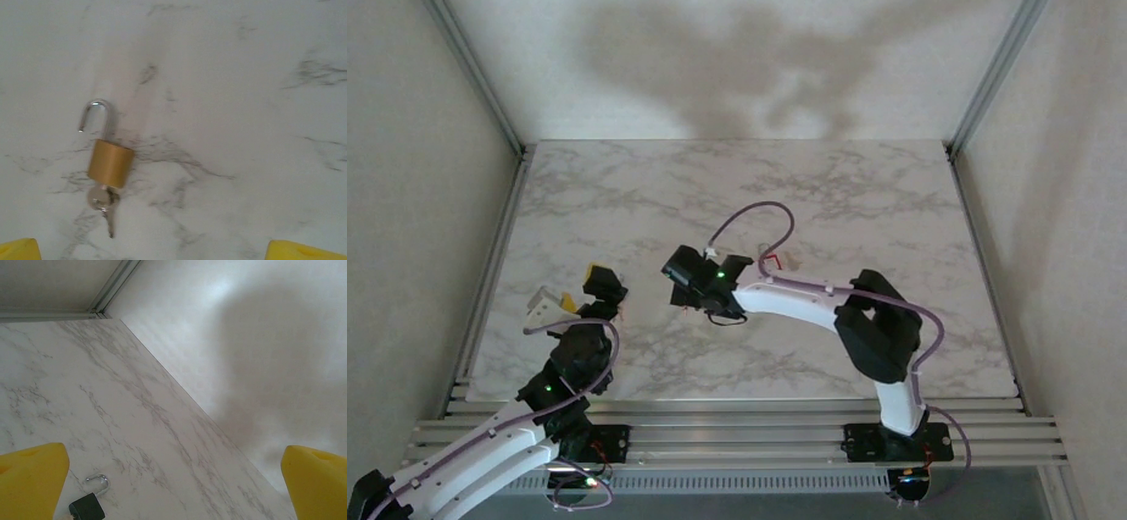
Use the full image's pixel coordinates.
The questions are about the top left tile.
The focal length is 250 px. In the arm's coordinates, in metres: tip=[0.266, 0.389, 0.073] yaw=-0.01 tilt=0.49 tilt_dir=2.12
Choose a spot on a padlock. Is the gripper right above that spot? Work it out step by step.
Padlock: at (111, 163)
Where the gripper would land: (180, 214)
Gap right in the picture ≈ -0.038 m
Gap up in the picture ≈ 0.031 m
Picture right, in the arm's axes = (cos(yaw), sin(yaw)) = (cos(-0.01), sin(-0.01)) = (1.000, -0.010)
Picture up, in the arm's axes = (-sin(yaw), cos(yaw)) = (0.010, 1.000)
Move = gap right × picture right + gap up × picture up = -0.038 × (1.000, -0.010) + 0.031 × (0.010, 1.000) = (-0.038, 0.031) m
Goal = tip + move = (0.266, 0.389) + (-0.038, 0.031) = (0.228, 0.420) m
Distance to move = √((-0.038)² + 0.031²) = 0.049 m
Lined up (within 0.02 m)? 0.049 ≥ 0.02, so no
